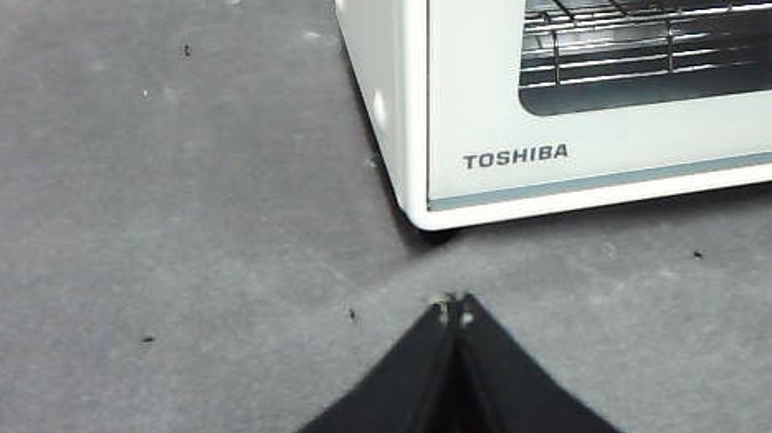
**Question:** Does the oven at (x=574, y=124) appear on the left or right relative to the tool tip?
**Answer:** right

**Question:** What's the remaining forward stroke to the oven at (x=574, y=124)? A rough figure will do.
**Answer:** 160 mm

